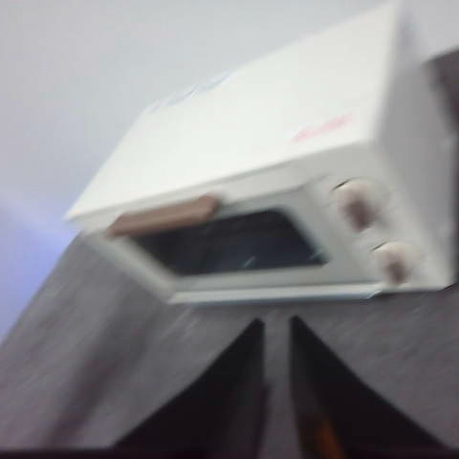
Operator: how far ahead of the gripper tips is the oven @ (277, 124) along its axis
Reply in plain English.
Robot: Close to 9.8 in.
Operator: Is my end effector aligned on the oven @ (277, 124) inside 0.4 in? Return a boolean.
Robot: false
